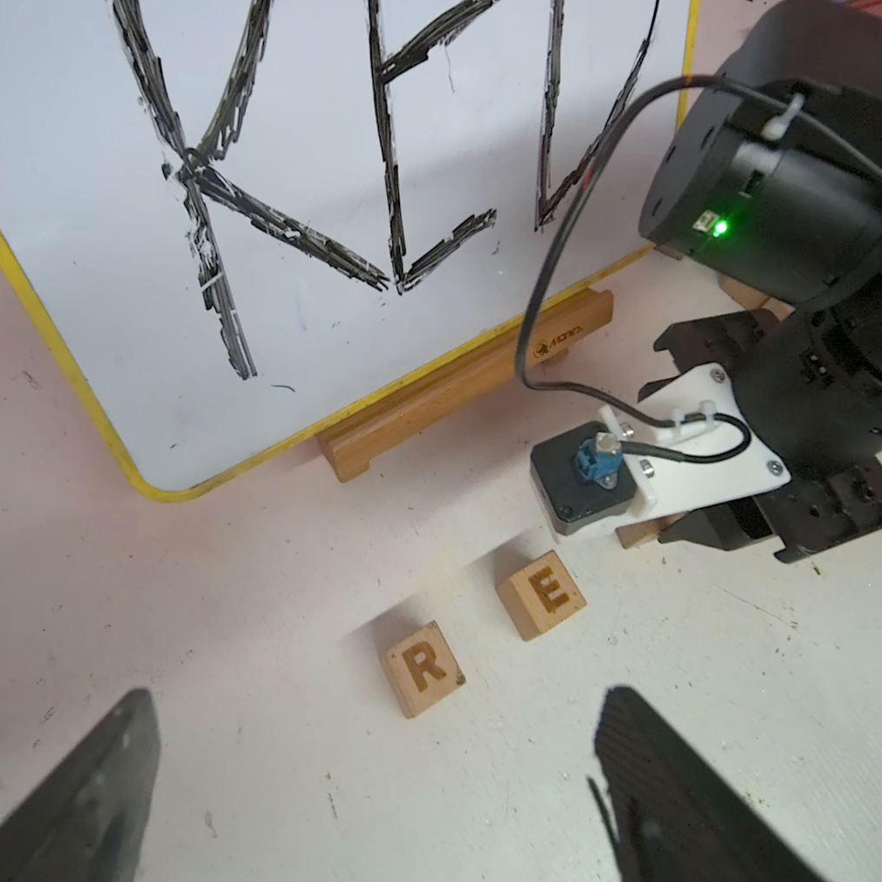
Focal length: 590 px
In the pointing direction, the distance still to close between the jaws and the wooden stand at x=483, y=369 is 25cm.
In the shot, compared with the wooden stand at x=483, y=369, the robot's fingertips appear lower.
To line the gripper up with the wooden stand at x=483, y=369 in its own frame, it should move 6cm right and 5cm down.
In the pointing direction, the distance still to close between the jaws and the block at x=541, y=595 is 17cm.
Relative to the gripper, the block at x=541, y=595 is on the right.
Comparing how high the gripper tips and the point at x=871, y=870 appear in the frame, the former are higher.
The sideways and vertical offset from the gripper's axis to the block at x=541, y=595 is 9cm right and 14cm down.
